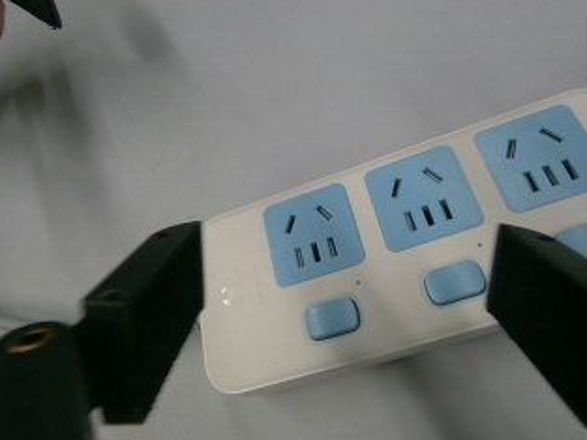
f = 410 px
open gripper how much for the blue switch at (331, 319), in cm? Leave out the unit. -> 1.2
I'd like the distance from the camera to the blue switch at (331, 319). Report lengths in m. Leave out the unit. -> 0.139
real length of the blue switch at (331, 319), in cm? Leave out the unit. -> 1.9
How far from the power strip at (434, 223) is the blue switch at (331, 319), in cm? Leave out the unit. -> 4.9
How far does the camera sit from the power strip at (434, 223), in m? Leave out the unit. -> 0.142
